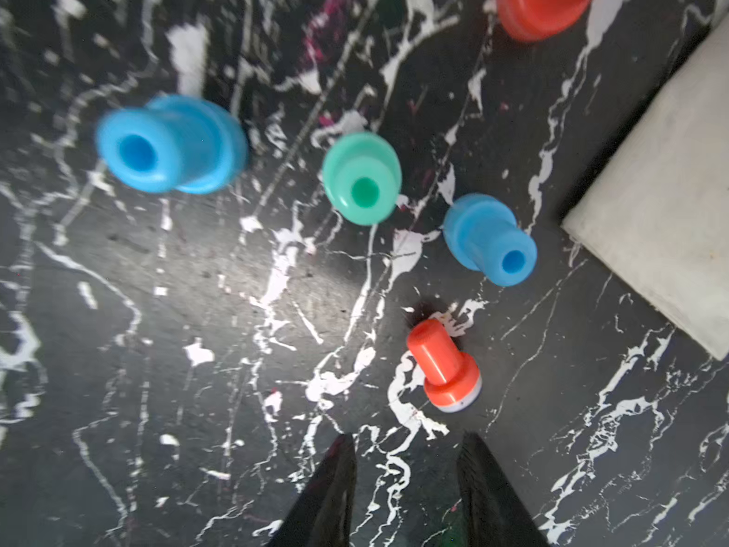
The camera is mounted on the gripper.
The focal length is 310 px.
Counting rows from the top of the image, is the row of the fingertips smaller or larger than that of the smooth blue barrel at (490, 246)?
larger
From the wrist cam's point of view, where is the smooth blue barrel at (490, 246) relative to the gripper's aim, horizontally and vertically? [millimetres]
24 mm right, 51 mm up
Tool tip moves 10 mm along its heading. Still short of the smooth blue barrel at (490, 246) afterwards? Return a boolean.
true
